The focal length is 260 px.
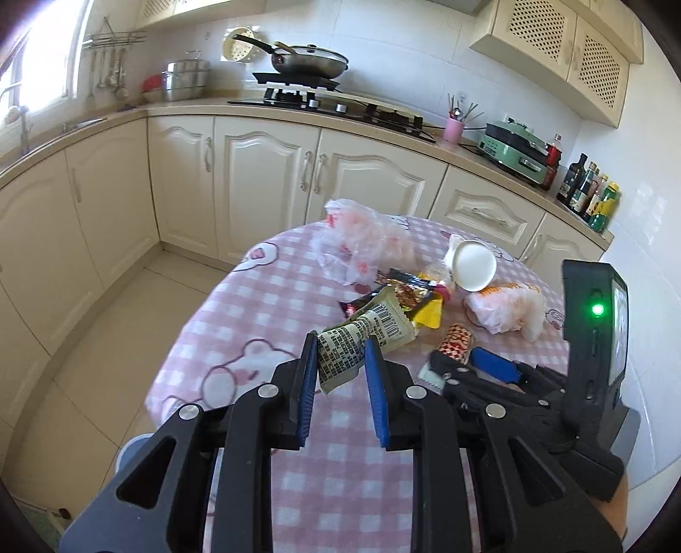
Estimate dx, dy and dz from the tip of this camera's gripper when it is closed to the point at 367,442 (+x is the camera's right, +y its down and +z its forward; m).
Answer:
(0.018, 0.076, 0.020)

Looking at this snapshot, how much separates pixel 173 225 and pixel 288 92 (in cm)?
82.8

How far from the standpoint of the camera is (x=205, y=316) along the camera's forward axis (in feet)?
0.657

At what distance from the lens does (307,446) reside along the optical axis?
0.463 ft

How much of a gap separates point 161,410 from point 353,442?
0.452ft

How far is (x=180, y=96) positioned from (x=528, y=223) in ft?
5.604

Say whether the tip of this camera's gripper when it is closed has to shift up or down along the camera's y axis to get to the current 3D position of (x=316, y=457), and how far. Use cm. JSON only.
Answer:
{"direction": "down", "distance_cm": 7.8}

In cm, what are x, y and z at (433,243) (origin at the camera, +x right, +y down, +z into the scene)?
(13.8, -5.0, 37.0)

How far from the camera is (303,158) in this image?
798mm

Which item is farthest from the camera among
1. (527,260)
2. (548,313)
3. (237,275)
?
(527,260)

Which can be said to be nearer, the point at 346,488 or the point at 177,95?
the point at 346,488

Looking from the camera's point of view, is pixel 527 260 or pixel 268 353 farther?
pixel 527 260

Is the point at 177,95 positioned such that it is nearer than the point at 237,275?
No

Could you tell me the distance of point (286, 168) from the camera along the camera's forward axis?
83.3 cm

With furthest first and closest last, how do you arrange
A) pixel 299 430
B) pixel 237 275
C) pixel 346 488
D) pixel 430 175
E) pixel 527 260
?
pixel 527 260 > pixel 430 175 > pixel 237 275 > pixel 346 488 > pixel 299 430

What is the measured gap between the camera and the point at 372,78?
1.012 meters

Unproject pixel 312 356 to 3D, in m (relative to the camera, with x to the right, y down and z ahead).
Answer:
(-0.011, 0.032, 0.102)

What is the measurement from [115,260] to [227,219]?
0.598 metres

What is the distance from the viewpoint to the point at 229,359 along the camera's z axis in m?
0.176

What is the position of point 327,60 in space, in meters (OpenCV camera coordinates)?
(-0.048, -0.844, 0.768)

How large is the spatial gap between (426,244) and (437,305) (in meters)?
0.167

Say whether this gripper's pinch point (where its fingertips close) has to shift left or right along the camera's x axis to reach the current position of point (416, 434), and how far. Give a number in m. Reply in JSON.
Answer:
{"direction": "right", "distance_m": 0.022}

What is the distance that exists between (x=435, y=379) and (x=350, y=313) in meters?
0.090

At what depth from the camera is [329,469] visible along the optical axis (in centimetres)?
13.1

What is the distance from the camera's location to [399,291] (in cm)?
23.8

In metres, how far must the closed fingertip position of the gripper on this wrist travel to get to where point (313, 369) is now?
0.033

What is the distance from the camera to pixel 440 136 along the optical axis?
1.023 meters
